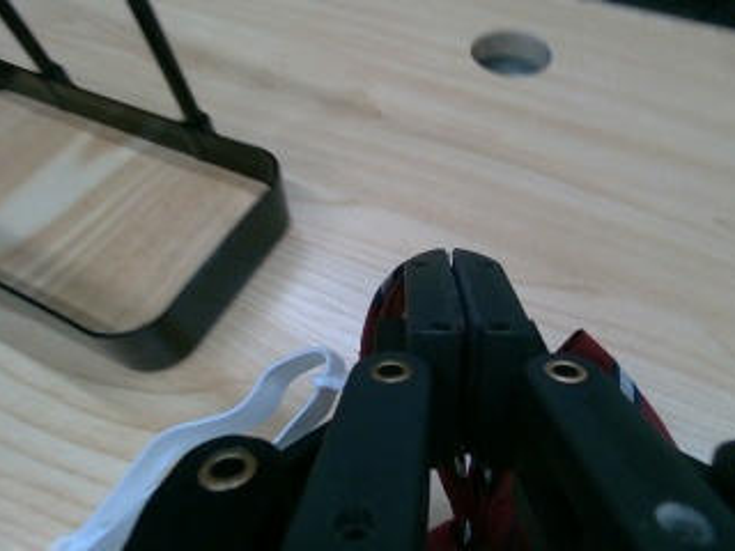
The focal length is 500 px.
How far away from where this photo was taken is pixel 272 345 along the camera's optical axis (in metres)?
0.196

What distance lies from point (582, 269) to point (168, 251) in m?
0.174

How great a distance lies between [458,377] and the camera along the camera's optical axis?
0.081 meters

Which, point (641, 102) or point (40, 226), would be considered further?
point (641, 102)

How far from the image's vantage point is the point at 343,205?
235 millimetres

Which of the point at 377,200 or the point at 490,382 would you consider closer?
the point at 490,382

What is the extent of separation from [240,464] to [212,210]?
179 millimetres

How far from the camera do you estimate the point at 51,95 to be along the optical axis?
268mm

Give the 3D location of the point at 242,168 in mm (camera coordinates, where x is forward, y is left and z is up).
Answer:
(231, 56, 48)

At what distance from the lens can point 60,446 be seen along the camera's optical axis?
0.180m

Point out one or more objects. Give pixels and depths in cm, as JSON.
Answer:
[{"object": "white elastic strap", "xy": [267, 400], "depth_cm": 18.3}, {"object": "black-rimmed tray", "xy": [207, 295], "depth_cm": 19.0}]

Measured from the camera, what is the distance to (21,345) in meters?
0.204

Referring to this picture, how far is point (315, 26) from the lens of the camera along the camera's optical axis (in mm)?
326

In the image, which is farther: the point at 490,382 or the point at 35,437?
the point at 35,437

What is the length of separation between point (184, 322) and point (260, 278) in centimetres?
4.0

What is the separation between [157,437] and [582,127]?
0.799 ft

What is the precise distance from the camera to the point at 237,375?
190 millimetres

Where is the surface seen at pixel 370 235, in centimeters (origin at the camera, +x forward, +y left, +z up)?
(22.4, -0.2, 1.8)
